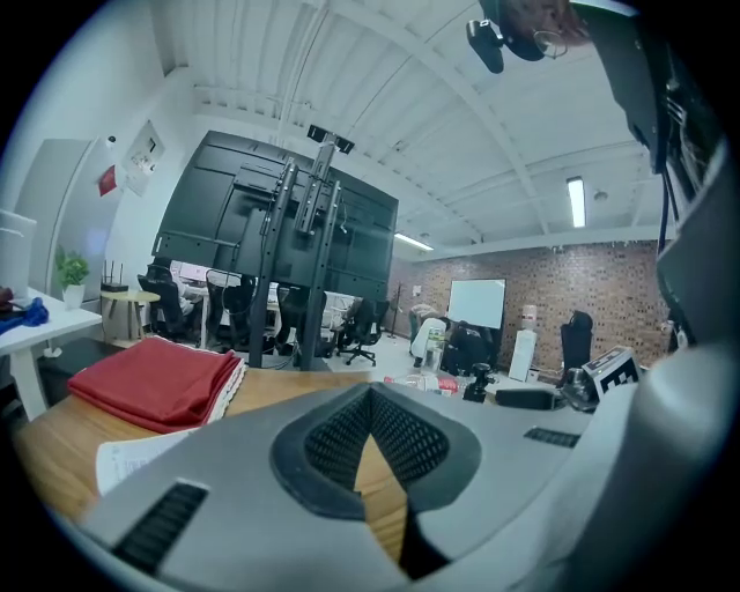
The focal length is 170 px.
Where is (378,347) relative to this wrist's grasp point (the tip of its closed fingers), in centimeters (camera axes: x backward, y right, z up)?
(-369.7, 21.3, -116.3)

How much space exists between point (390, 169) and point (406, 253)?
3.488m

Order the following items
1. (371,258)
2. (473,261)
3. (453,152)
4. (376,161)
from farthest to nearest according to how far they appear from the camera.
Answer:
(473,261), (376,161), (453,152), (371,258)

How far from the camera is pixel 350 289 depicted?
35.69 inches

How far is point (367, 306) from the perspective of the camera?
2678mm

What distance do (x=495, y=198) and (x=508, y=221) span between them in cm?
92.2

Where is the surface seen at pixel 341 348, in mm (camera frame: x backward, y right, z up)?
(-3237, -520, -1063)

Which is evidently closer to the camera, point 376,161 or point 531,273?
point 376,161

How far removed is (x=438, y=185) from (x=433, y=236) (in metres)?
2.180

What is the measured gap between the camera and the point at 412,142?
1784mm

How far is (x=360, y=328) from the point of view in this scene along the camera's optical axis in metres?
2.637

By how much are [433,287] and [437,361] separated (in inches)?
185.43

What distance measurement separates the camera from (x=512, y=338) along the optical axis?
2.948 meters

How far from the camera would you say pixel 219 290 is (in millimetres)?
1433

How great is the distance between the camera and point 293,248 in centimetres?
75.2

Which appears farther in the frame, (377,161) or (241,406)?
(377,161)

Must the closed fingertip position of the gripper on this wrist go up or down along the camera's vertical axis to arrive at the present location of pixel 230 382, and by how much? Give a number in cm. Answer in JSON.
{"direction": "down", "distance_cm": 14.2}

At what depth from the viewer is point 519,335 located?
8.406ft

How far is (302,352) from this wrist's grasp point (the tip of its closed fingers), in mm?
698

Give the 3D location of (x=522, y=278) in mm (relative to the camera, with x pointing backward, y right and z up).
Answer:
(-2969, 3212, 320)

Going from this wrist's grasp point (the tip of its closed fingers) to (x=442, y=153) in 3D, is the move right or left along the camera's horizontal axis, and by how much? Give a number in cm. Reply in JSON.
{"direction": "right", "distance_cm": 96.1}

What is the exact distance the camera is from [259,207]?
26.80 inches

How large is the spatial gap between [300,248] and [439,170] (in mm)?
2541

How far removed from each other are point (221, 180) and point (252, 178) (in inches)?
7.54

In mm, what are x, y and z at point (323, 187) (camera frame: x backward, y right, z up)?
(-755, -220, 510)

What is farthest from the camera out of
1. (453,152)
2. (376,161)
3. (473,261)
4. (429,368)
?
(473,261)

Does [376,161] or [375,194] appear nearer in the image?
[375,194]
